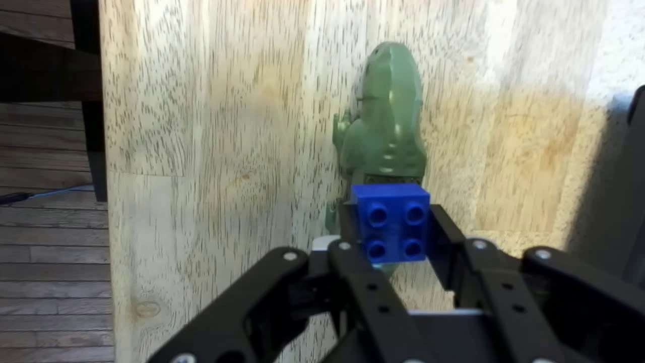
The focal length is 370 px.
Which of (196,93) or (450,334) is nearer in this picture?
(450,334)

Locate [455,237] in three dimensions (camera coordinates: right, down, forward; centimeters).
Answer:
(4.7, 1.9, 13.4)

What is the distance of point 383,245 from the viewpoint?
0.161 metres

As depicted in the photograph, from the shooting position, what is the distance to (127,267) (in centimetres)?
23.1

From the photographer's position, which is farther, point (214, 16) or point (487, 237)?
point (487, 237)

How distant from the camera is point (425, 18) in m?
0.218

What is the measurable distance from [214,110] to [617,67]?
0.875 feet

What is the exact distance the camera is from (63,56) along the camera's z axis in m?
0.700

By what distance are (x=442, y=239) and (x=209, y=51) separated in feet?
0.517

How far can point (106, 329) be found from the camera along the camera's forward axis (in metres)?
1.210

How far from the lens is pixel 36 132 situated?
1.020 metres

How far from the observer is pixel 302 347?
26.8 centimetres

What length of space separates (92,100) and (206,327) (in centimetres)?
91.6

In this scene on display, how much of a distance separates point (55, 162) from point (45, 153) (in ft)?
0.114

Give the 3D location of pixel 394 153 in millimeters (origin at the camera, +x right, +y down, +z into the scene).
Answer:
(34, -16, 183)

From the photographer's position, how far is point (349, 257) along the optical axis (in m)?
0.118

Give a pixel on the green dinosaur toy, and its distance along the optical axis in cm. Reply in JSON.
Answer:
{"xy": [390, 120], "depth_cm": 18.2}

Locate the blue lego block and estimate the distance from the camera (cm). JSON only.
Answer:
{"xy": [390, 221], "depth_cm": 16.1}

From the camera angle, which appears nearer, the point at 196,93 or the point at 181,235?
the point at 196,93
